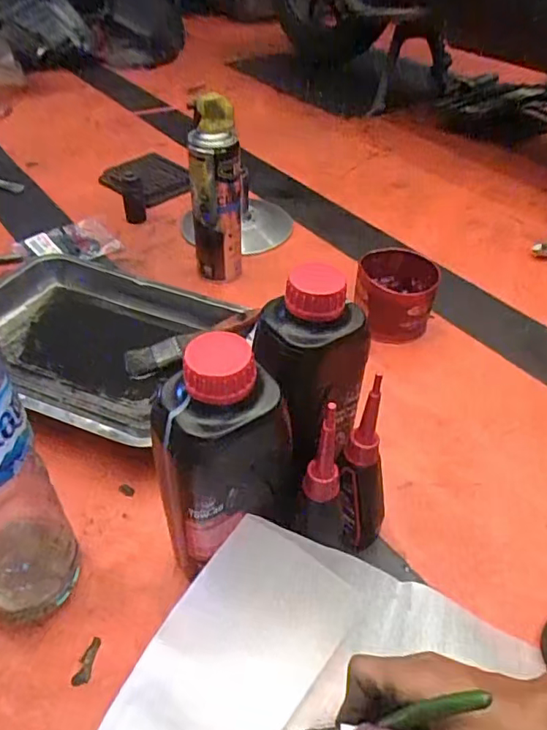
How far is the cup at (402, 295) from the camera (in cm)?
71.3
